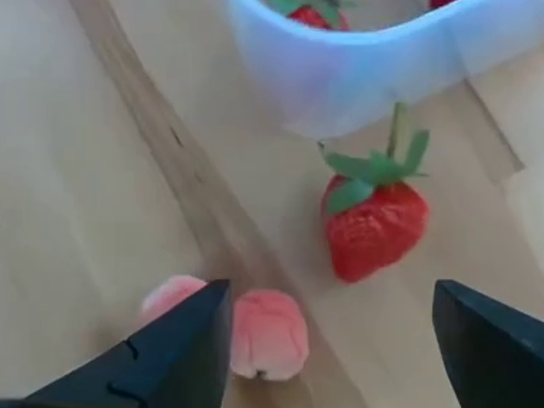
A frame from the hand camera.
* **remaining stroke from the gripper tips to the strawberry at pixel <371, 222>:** 0.026 meters
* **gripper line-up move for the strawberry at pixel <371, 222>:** 0.008 meters to the right and 0.010 meters up
